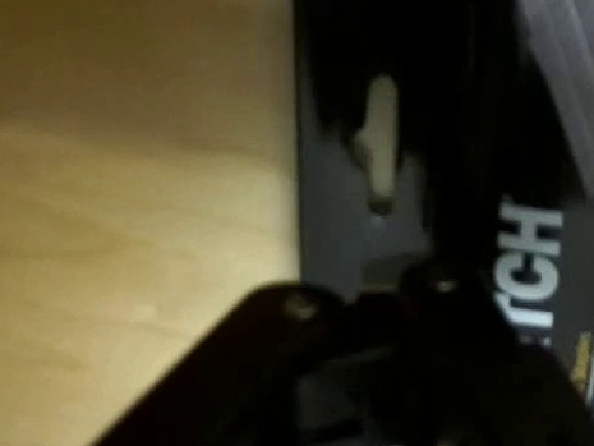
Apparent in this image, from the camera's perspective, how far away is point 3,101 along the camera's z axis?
183 mm

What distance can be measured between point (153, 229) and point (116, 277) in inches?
0.59

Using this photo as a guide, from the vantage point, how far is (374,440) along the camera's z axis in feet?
0.41

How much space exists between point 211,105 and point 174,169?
0.02m

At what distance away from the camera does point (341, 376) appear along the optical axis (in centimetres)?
11.8

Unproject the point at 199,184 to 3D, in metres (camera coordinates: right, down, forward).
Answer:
(-0.018, -0.008, 0.185)

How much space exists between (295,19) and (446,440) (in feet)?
0.26

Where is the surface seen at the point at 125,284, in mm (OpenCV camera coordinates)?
(-35, 12, 201)

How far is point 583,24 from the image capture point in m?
0.12

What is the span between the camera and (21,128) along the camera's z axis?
186 millimetres

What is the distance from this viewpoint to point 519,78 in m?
0.12

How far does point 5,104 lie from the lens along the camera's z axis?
7.23 inches

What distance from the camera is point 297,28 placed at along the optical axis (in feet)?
0.52

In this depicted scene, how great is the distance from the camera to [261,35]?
16.7 cm

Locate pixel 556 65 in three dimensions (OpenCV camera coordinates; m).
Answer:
(0.035, -0.021, 0.124)
